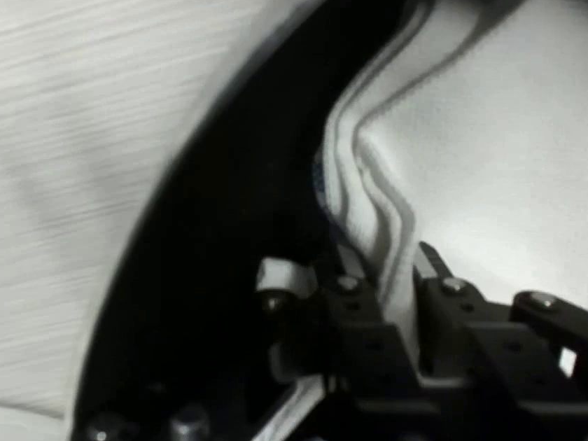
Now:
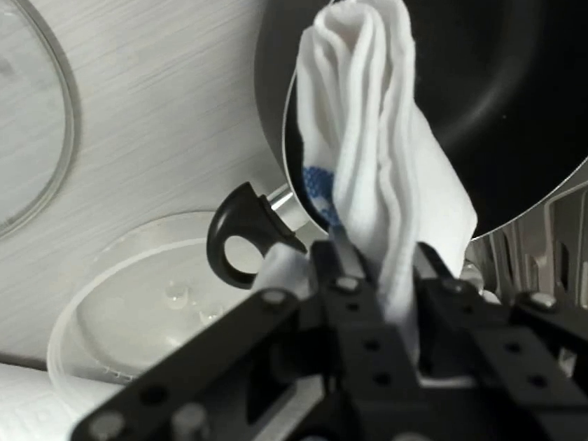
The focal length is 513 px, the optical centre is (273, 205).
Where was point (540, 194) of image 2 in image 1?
out of view
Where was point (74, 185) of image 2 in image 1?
out of view
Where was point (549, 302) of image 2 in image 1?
on the gripper
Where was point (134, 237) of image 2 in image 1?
out of view
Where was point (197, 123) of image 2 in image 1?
[37, 237]
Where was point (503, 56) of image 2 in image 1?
out of view
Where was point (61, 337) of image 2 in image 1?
out of view
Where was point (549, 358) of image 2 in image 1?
on the gripper
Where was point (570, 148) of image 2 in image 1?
out of view
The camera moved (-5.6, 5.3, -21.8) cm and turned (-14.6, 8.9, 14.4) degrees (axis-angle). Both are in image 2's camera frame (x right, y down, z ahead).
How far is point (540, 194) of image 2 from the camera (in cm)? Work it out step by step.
Same point in image 1: out of view, so can't triangulate
Depth ~ 38.8 cm
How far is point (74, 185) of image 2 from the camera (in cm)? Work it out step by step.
Same point in image 1: out of view, so can't triangulate
Depth ~ 39.3 cm
